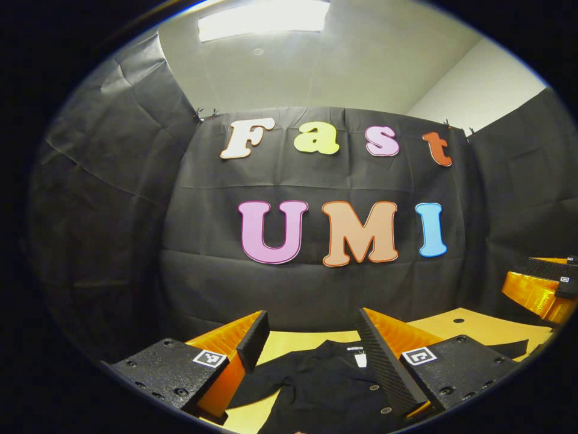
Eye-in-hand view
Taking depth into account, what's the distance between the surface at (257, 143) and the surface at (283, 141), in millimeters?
138 mm

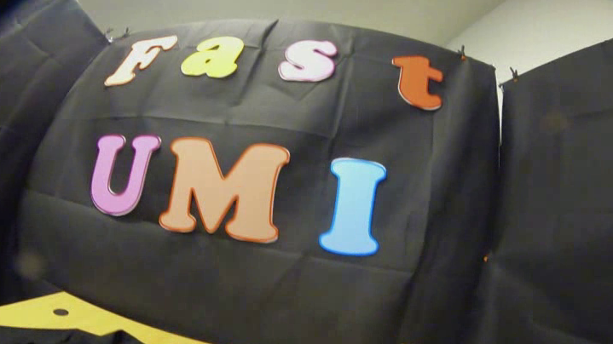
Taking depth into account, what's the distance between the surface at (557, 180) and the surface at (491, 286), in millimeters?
434 mm

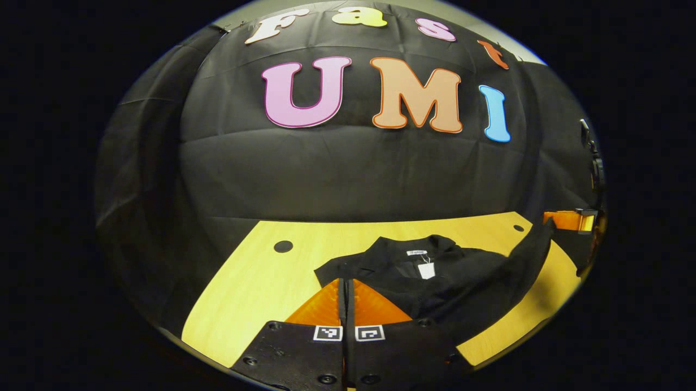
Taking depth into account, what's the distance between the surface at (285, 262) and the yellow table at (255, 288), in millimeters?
109 mm

